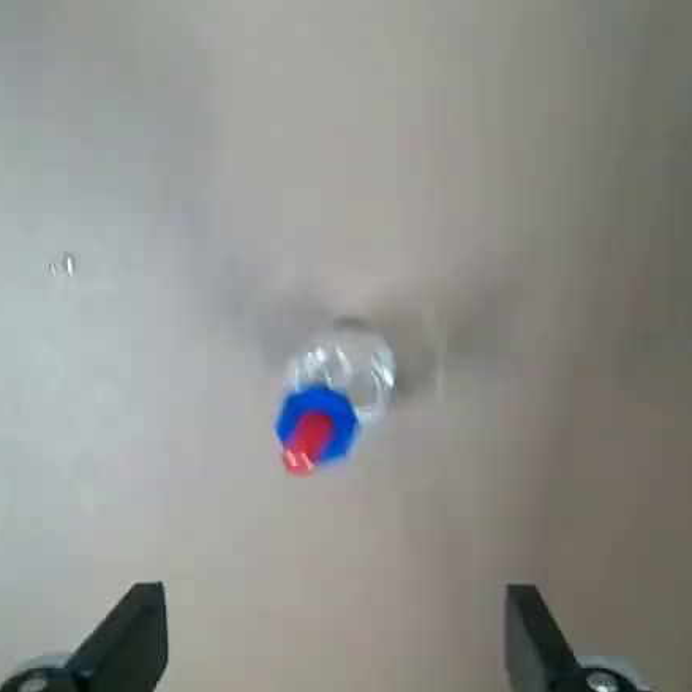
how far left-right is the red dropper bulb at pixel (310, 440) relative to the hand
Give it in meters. Left by 0.02 meters
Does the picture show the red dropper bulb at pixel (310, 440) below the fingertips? No
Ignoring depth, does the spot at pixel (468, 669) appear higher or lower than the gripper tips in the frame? Lower
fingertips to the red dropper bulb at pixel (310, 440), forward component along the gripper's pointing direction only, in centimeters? 10 centimeters
